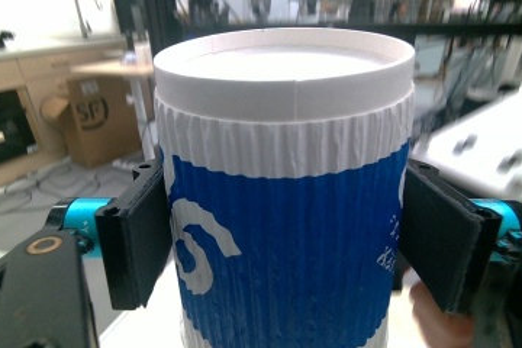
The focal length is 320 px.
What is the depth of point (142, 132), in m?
2.033
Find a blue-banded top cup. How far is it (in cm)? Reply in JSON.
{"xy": [286, 218], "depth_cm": 6.5}
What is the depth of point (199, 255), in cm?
7.7
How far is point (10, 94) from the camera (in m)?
2.078
